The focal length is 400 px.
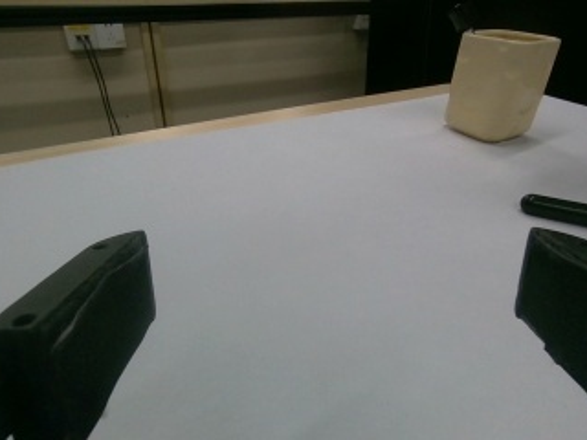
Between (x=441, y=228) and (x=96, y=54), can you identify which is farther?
(x=96, y=54)

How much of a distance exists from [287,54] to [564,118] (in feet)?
4.300

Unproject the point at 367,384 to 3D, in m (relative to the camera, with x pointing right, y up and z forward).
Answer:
(0.035, -0.078, 0.189)

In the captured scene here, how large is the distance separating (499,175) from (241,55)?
1.381 metres

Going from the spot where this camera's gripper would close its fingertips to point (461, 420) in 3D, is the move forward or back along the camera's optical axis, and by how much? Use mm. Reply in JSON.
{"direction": "forward", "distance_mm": 61}

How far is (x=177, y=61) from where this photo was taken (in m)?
1.444

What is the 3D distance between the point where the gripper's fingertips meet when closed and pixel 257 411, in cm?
10.3

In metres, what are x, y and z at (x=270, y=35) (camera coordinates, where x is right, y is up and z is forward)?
(-0.091, 0.734, 1.581)

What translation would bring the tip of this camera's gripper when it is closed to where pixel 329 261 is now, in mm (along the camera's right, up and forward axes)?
(14, -20, 153)

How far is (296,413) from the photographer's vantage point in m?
0.176

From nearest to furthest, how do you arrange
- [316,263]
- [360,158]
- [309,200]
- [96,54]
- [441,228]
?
1. [316,263]
2. [441,228]
3. [309,200]
4. [360,158]
5. [96,54]

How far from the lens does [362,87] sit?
6.373ft

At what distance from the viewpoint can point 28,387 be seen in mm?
59

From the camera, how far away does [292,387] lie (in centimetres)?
18.6

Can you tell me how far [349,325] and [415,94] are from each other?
1.877 feet

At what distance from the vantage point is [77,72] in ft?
4.189

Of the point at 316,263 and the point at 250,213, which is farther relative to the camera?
the point at 250,213

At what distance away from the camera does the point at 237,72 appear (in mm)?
1588

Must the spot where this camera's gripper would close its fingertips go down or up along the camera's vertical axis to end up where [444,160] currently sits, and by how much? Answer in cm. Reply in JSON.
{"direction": "up", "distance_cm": 6.9}

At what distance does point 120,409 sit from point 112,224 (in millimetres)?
157

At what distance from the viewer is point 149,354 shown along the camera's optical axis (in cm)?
20.0

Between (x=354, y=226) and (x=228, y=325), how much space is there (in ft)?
0.423

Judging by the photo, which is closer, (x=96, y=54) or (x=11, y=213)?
(x=11, y=213)

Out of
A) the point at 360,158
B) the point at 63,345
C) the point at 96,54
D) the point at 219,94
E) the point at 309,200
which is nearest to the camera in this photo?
the point at 63,345

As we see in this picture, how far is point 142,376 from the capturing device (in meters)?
0.190

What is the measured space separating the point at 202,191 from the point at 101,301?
0.904 ft

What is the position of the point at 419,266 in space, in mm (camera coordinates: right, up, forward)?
(83, -31, 263)
